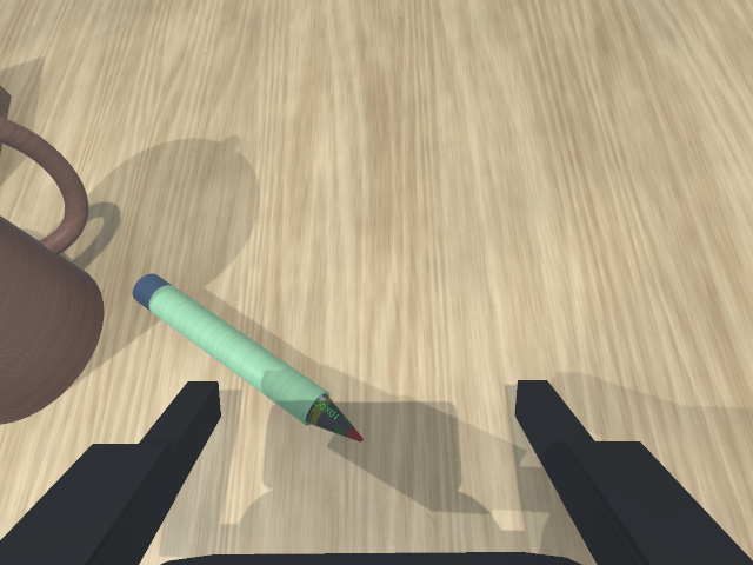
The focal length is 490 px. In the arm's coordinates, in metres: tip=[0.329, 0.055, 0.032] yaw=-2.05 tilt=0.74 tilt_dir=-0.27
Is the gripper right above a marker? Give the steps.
Marker: at (244, 356)
Spot straight below the gripper: (379, 409)
Gap right in the picture ≈ -0.055 m
Gap up in the picture ≈ 0.022 m
Picture right, in the arm's axes = (cos(yaw), sin(yaw)) = (cos(-2.05), sin(-2.05)) = (-0.461, -0.887)
Picture up, in the arm's axes = (-sin(yaw), cos(yaw)) = (0.887, -0.461)
Move = gap right × picture right + gap up × picture up = -0.055 × (-0.461, -0.887) + 0.022 × (0.887, -0.461) = (0.045, 0.039) m
New position = tip + move = (0.329, 0.055) + (0.045, 0.039) = (0.374, 0.094) m
Distance to move = √(0.045² + 0.039²) = 0.060 m
Lined up (within 0.02 m)? 0.060 ≥ 0.02, so no
